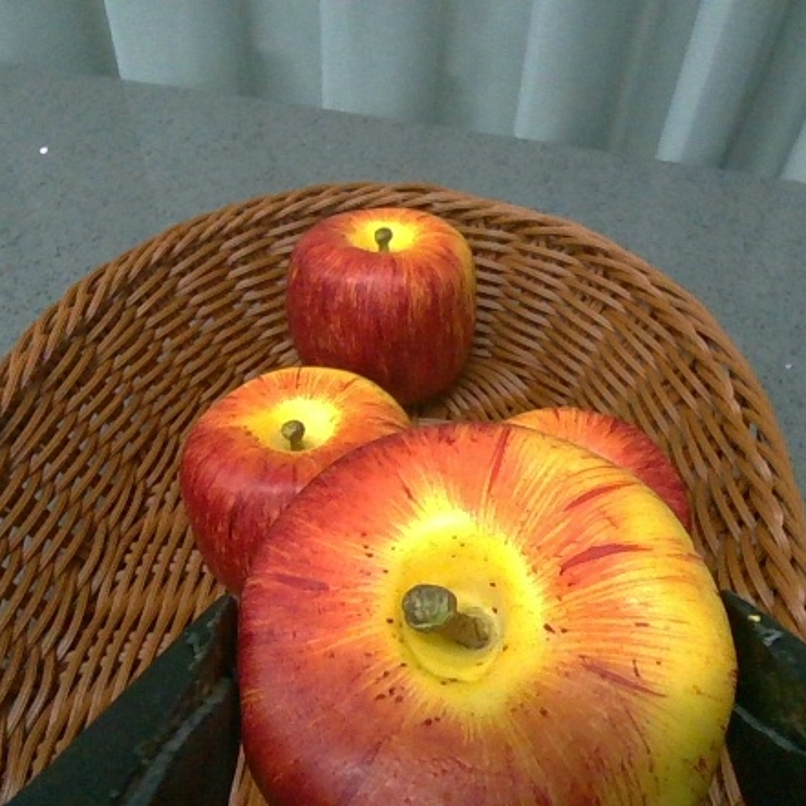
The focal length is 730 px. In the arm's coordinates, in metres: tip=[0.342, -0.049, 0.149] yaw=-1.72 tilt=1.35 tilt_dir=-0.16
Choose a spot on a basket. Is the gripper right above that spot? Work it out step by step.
Basket: pixel (21, 571)
Going straight down, the gripper lands at: (460, 603)
Offset right in the image ≈ -0.113 m
Offset up in the image ≈ 0.074 m
Image right, in the arm's axes = (cos(yaw), sin(yaw)) = (cos(-1.72), sin(-1.72)) = (-0.149, -0.989)
Image up, in the arm's axes = (-sin(yaw), cos(yaw)) = (0.989, -0.149)
Move = offset right * image right + offset up * image up = -0.113 * (-0.149, -0.989) + 0.074 * (0.989, -0.149) = (0.090, 0.101) m
New position = tip + move = (0.342, -0.049) + (0.090, 0.101) = (0.432, 0.052) m
Length of the move = sqrt(0.090^2 + 0.101^2) = 0.135 m
Lined up (within 0.02 m)? 0.135 >= 0.02, so no
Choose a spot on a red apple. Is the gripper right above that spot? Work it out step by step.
Red apple: pixel (260, 443)
Going straight down, the gripper lands at: (460, 603)
Offset right in the image ≈ -0.042 m
Offset up in the image ≈ 0.085 m
Image right, in the arm's axes = (cos(yaw), sin(yaw)) = (cos(-1.72), sin(-1.72)) = (-0.149, -0.989)
Image up, in the arm's axes = (-sin(yaw), cos(yaw)) = (0.989, -0.149)
Move = offset right * image right + offset up * image up = -0.042 * (-0.149, -0.989) + 0.085 * (0.989, -0.149) = (0.090, 0.029) m
New position = tip + move = (0.342, -0.049) + (0.090, 0.029) = (0.432, -0.020) m
Length of the move = sqrt(0.090^2 + 0.029^2) = 0.095 m
Lined up (within 0.02 m)? 0.095 >= 0.02, so no
